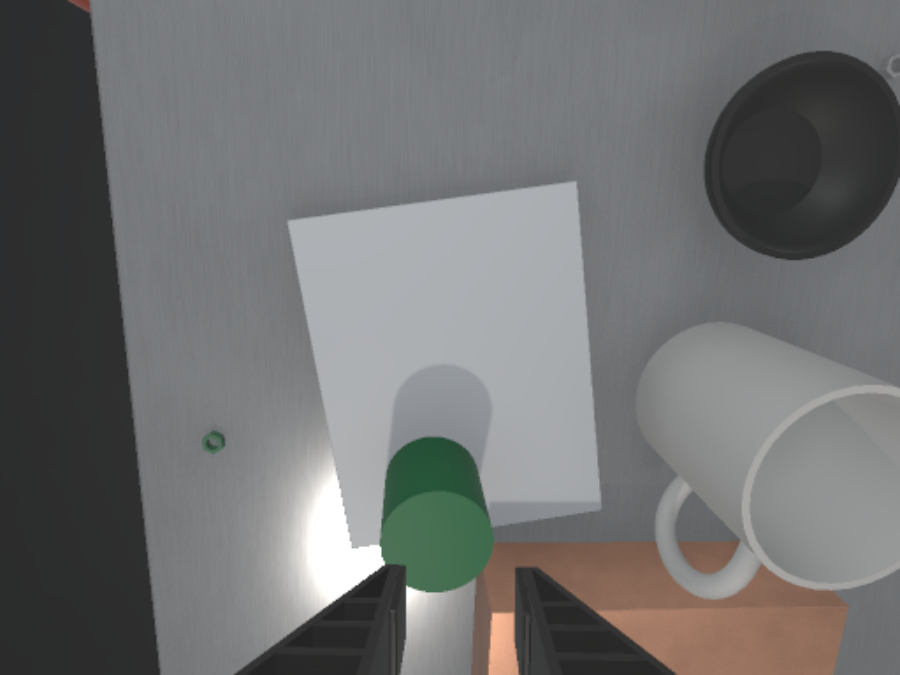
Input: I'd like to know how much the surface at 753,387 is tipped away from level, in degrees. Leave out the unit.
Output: 90
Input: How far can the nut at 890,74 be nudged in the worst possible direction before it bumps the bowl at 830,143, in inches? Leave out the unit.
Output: 1
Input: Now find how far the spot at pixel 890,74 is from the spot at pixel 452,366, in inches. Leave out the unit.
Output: 10
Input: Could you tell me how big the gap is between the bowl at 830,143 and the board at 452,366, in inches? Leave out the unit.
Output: 2
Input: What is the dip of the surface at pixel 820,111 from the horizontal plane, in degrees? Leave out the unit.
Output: 42
